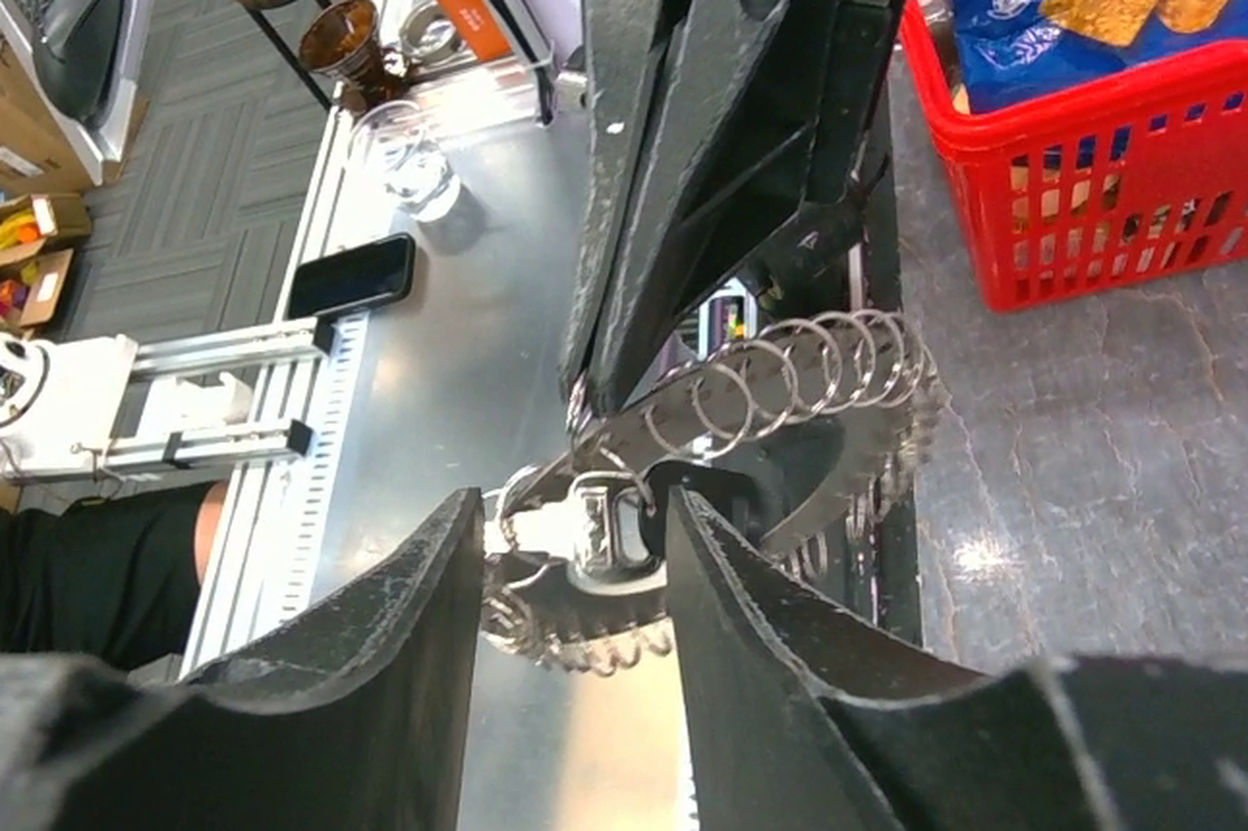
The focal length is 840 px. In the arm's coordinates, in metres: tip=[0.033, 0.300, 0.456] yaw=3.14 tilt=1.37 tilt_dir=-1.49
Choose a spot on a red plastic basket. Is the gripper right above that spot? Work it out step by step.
Red plastic basket: pixel (1218, 157)
Spot straight below the gripper: (633, 560)
Error right in the picture ≈ 0.243 m
Error up in the picture ≈ 0.252 m
Picture right, in the arm's axes = (cos(yaw), sin(yaw)) = (cos(3.14), sin(3.14)) = (-1.000, 0.002)
Picture up, in the arm's axes = (-sin(yaw), cos(yaw)) = (-0.002, -1.000)
Move = error right × picture right + error up × picture up = 0.243 × (-1.000, 0.002) + 0.252 × (-0.002, -1.000) = (-0.244, -0.252) m
New position = tip + move = (0.033, 0.300) + (-0.244, -0.252) = (-0.211, 0.048) m
Distance to move = √((-0.244)² + (-0.252)²) = 0.351 m
Lined up (within 0.02 m)? 0.351 ≥ 0.02, so no
